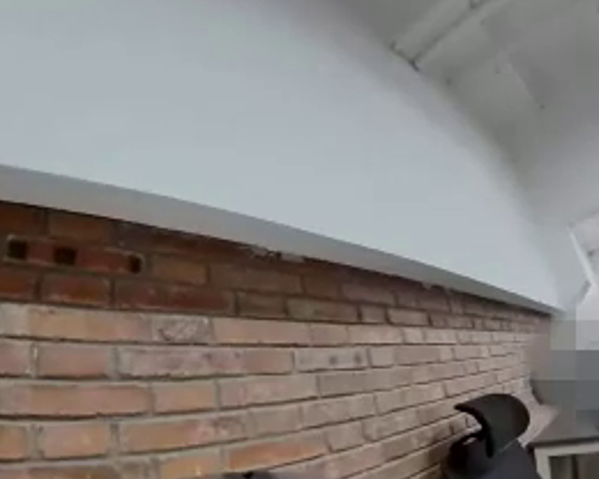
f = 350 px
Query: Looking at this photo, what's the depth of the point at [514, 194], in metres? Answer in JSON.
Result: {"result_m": 2.352}
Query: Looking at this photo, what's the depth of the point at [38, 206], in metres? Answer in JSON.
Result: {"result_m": 0.495}
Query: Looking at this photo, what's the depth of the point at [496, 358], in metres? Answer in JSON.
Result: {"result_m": 1.397}
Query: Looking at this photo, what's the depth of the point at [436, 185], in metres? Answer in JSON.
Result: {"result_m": 1.284}
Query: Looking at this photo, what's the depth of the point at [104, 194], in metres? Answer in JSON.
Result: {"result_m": 0.471}
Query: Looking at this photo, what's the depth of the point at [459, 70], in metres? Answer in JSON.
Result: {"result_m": 2.408}
